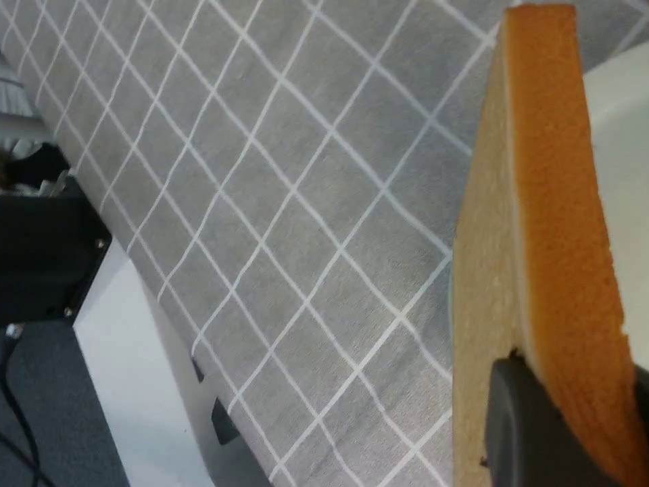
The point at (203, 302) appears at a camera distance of 16 inches.
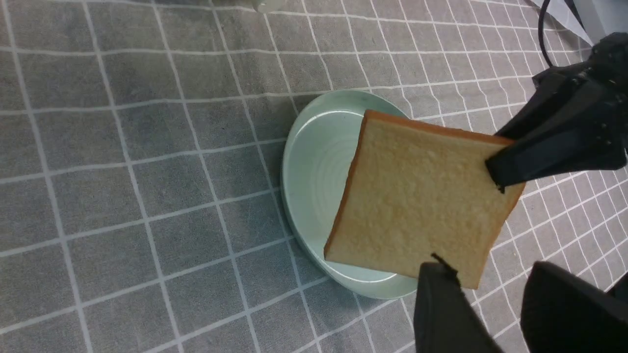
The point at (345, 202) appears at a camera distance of 12 inches.
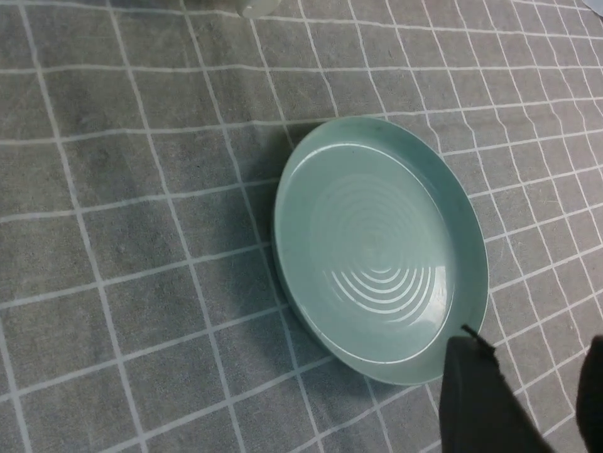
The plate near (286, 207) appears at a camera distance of 14 inches.
